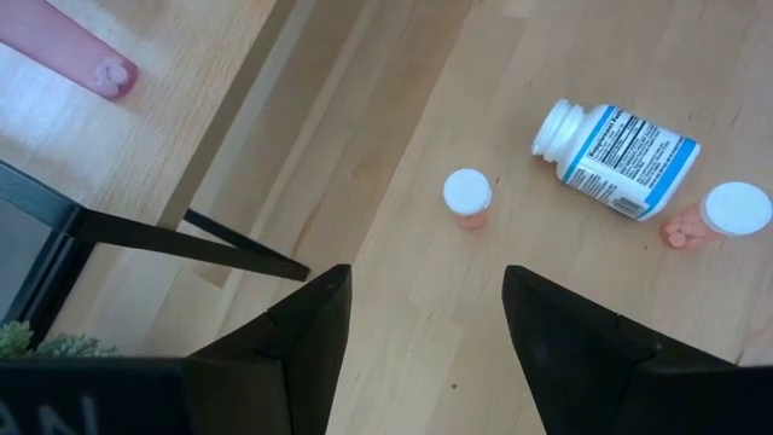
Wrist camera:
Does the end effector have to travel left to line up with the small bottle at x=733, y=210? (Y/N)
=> N
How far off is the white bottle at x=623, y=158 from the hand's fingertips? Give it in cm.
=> ~18.0 centimeters
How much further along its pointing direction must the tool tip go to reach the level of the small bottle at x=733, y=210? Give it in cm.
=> ~8.1 centimeters
